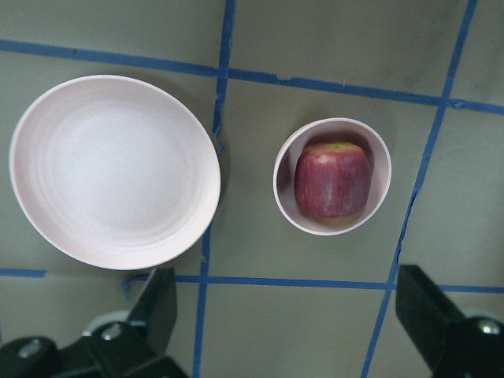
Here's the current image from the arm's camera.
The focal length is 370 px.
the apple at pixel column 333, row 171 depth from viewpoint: 13.7 in
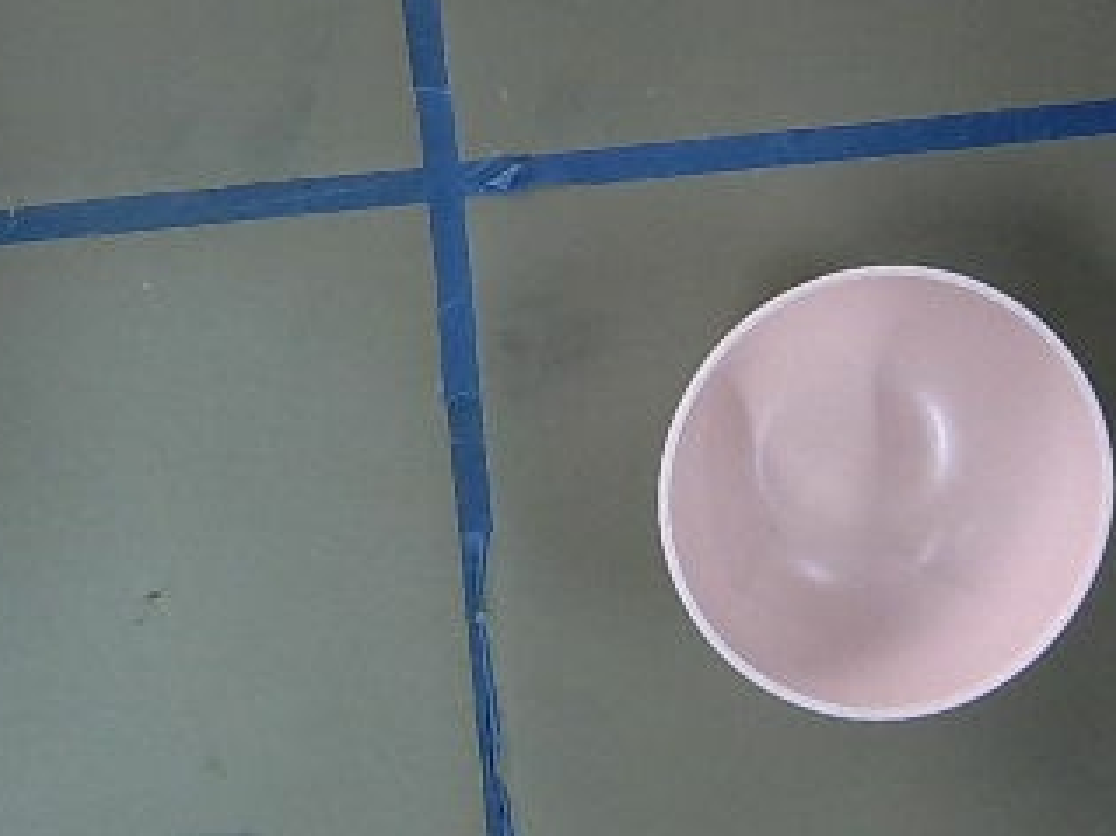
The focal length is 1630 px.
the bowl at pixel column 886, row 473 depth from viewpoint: 18.4 in
